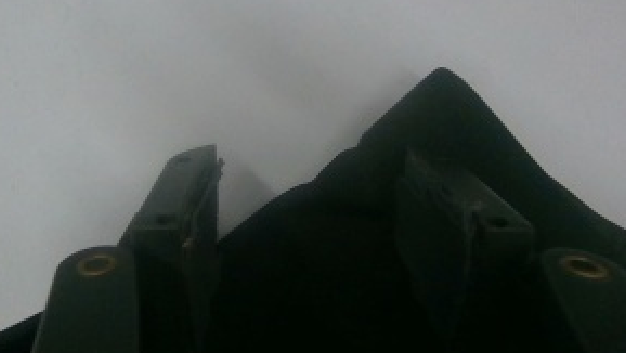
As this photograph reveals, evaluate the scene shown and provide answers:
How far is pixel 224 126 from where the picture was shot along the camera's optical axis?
11.5cm

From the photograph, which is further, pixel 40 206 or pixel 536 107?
pixel 536 107

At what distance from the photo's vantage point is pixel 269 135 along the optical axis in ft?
0.380

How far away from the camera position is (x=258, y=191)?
94 mm

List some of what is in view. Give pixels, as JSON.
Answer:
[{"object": "garment", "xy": [323, 332]}]

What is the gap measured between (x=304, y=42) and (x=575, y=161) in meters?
0.074

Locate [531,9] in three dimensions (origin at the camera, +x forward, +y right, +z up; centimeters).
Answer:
(14.1, 6.3, 4.8)

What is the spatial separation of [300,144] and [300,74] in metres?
0.020

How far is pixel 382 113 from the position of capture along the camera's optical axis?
0.105 metres

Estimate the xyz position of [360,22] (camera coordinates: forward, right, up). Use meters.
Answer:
(0.133, 0.013, 0.043)

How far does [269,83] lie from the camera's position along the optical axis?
122mm

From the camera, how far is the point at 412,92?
111 mm

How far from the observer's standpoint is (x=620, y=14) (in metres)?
0.144

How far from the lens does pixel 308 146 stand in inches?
4.50

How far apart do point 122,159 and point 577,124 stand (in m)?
0.114

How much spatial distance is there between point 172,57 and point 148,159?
3.0cm

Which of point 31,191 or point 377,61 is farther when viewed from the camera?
point 377,61

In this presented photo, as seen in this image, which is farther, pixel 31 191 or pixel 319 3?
pixel 319 3
